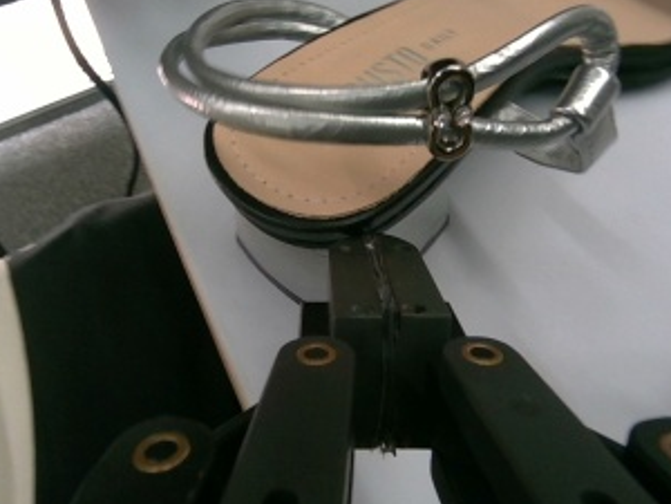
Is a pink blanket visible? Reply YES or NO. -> NO.
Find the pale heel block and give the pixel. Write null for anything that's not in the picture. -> column 287, row 265
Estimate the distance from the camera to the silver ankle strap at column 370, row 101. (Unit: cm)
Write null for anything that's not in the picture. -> 8.3cm.
